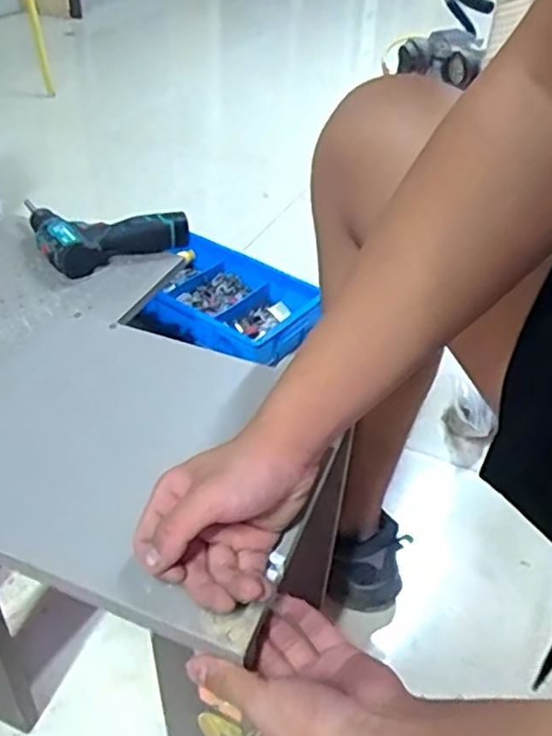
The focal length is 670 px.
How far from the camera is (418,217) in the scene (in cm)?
36.3

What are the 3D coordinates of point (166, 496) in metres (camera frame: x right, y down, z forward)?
(-0.071, 0.082, 0.434)

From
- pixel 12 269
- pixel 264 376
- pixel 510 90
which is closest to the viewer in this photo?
pixel 510 90

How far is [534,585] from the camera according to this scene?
0.829m

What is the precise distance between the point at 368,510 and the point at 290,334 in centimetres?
40.7

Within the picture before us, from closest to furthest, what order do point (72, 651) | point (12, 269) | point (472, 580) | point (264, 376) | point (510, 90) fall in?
point (510, 90), point (264, 376), point (72, 651), point (472, 580), point (12, 269)

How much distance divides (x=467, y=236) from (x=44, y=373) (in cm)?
53.4

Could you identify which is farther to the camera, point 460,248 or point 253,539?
point 253,539

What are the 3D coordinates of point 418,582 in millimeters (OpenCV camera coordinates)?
(166, 251, 808)

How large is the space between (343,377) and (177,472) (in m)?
0.125

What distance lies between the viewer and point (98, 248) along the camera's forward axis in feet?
2.941

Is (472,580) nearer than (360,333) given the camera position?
No

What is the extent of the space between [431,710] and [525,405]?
206 millimetres

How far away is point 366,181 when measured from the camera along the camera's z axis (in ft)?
1.691

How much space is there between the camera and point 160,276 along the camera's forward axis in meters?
0.915

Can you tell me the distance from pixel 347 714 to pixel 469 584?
19.58 inches

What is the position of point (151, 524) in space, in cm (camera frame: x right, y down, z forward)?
(-8.1, 10.1, 43.6)

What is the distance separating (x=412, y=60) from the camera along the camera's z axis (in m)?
1.347

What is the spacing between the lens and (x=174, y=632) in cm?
42.5

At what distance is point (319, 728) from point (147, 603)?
130 millimetres

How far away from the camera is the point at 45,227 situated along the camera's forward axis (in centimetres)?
90.3

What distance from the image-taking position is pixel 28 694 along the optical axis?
26.85 inches

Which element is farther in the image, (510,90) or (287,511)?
(287,511)
